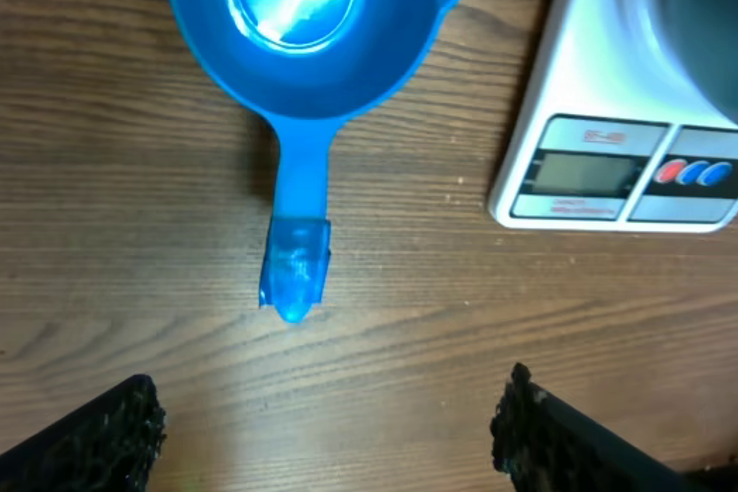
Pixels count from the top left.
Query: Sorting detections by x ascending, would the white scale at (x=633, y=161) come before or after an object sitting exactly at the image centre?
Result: after
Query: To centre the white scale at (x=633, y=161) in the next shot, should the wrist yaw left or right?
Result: right
